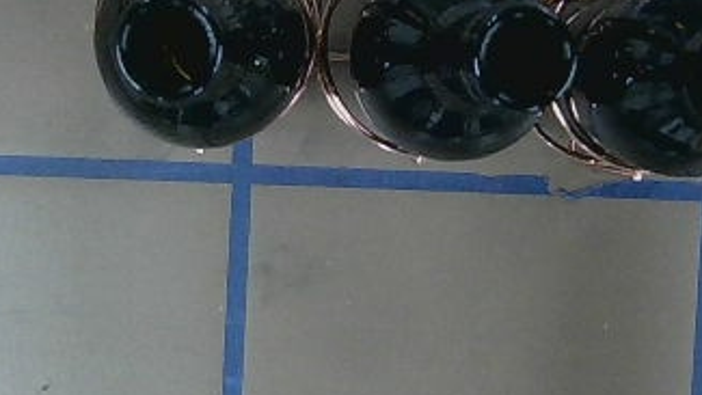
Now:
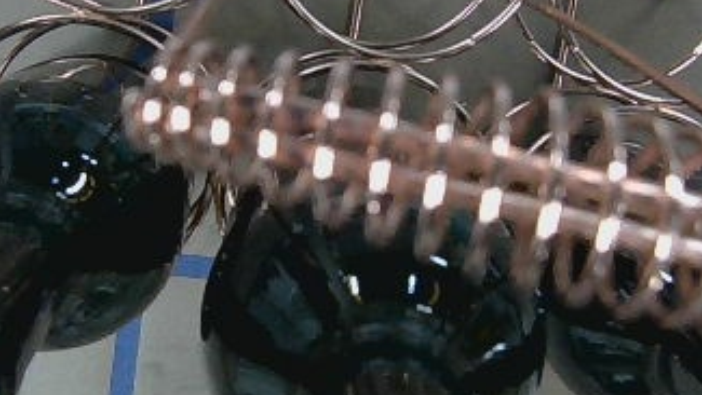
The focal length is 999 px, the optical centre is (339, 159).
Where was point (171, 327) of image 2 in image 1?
[274, 229]
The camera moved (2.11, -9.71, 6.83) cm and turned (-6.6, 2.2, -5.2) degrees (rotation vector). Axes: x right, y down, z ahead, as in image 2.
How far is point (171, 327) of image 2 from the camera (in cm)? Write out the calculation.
Same point in image 1: (274, 229)
Lens distortion: small
Corrected for the turn = (274, 229) rotated by (6.6, -2.2, 5.2) degrees = (235, 106)
Shift in y = 106 - 327 = -221 px
Pixels from centre = 106 - 159 = -53 px
Depth = (focal length · move down - pixels from centre · move ahead) / shift = (999 · (-9.71) - (-53) · 6.83) / (-221) = (-9700.29 - (-361.99)) / (-221) = -9338.3 / (-221) = 42.3 cm
